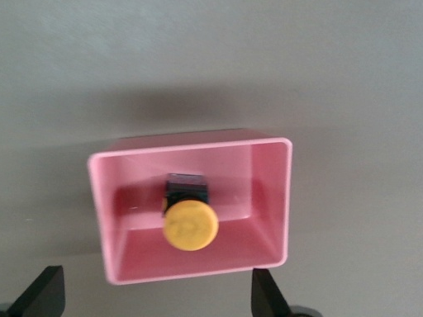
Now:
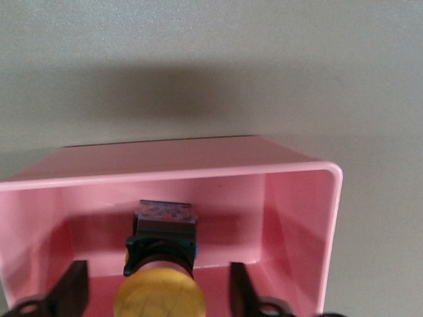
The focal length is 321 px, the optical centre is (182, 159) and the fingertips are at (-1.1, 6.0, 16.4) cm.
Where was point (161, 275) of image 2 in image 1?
[191, 203]
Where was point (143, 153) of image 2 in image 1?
[175, 138]
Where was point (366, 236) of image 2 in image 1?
[323, 201]
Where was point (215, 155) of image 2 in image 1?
[219, 138]
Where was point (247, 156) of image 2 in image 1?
[238, 138]
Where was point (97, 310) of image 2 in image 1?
[143, 247]
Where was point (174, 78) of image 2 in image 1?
[191, 92]
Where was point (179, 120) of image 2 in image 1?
[194, 120]
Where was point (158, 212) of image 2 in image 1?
[182, 179]
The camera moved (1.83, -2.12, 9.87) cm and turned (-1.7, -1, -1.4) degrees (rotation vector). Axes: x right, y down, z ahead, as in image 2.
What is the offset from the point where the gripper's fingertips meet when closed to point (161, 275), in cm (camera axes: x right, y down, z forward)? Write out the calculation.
Same point in image 1: (191, 203)
Lens distortion: small
Without the rotation = (191, 203) rotated by (1.7, 1, 1.4) degrees = (196, 194)
Parallax in y = 194 - 275 = -81 px
Pixels from centre = 194 - 159 = 35 px
Depth = (focal length * move down - pixels from centre * move ahead) / parallax = (321 * (-2.12) - 35 * 9.87) / (-81) = (-680.52 - 345.45) / (-81) = -1025.97 / (-81) = 12.7 cm
Right of the camera = (x - centre x) * depth / focal length = (161 - 182) * 12.7 / 321 = -0.8 cm
Down from the camera = (y - centre y) * depth / focal length = (275 - 159) * 12.7 / 321 = 4.6 cm
Offset = (right, down, depth) - fingertips = (-0.8, 4.6, 12.7) - (-1.1, 6.0, 16.4) = (0.3, -1.4, -3.7) cm
If I closed now, would that point be between the fingertips? maybe
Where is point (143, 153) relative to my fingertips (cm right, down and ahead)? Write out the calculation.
Same point in image 1: (175, 138)
Lens distortion: small
Without the rotation = (175, 138) rotated by (1.7, 1, 1.4) degrees = (181, 128)
Parallax in x = 181 - 143 = 38 px
Pixels from centre = 181 - 182 = -1 px
Depth = (focal length * move right - pixels from centre * move ahead) / parallax = (321 * 1.83 - (-1) * 9.87) / 38 = (587.43 - (-9.87)) / 38 = 597.3 / 38 = 15.7 cm
Right of the camera = (x - centre x) * depth / focal length = (143 - 182) * 15.7 / 321 = -1.9 cm
Down from the camera = (y - centre y) * depth / focal length = (153 - 159) * 15.7 / 321 = -0.3 cm
Offset = (right, down, depth) - fingertips = (-1.9, -0.3, 15.7) - (-1.1, 6.0, 16.4) = (-0.8, -6.3, -0.7) cm
If I closed now, would that point be between the fingertips? no
